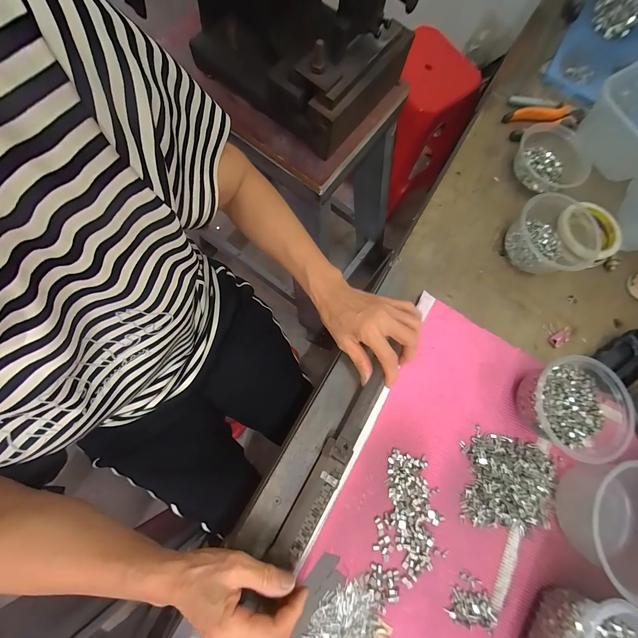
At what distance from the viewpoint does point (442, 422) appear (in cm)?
36.0

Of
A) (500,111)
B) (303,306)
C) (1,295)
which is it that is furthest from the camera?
(303,306)

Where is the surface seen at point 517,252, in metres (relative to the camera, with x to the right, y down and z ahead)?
(0.298, -0.101, 0.421)

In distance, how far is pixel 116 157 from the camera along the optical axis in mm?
175

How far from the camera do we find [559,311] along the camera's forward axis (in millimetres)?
423

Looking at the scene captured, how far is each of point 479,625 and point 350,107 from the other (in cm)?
68.8

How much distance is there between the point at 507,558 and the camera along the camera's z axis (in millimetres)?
331

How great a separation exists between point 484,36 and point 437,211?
119.8cm

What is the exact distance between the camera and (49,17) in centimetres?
12.9

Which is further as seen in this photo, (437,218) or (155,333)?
(437,218)

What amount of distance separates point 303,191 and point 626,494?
0.625 metres

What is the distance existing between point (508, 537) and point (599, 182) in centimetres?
57.6

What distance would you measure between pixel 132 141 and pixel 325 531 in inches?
15.88

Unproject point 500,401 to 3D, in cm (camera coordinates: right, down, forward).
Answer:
(24.4, 11.0, 37.5)

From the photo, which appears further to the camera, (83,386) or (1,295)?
(83,386)

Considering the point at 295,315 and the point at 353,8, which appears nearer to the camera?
the point at 353,8

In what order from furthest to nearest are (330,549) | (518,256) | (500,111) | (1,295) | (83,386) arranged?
(500,111) > (518,256) > (330,549) > (83,386) > (1,295)

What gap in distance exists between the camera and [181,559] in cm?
27.7

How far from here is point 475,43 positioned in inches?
42.87

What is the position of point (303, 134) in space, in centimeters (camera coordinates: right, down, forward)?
(-2.7, -30.6, 46.3)

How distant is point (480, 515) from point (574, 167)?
1.799ft

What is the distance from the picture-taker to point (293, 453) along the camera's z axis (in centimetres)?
34.5

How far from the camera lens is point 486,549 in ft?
1.087
